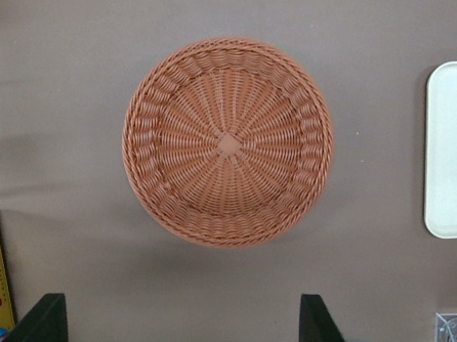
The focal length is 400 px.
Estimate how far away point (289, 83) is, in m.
0.56
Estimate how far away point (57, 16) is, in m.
0.59
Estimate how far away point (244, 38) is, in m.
0.53
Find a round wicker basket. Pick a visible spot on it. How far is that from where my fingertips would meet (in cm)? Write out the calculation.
Where the fingertips would meet: pixel (186, 300), depth ≈ 16.3 cm
Round wicker basket: pixel (227, 137), depth ≈ 59.2 cm
Forward = object depth - fingertip depth = 59.2 - 16.3 = 42.9 cm
Right of the fingertips ≈ 3.0 cm
Down from the fingertips ≈ -10.5 cm
Total distance = √(forward² + right² + down²) = √(42.9² + 3.0² + (-10.5)²) = 44.3 cm
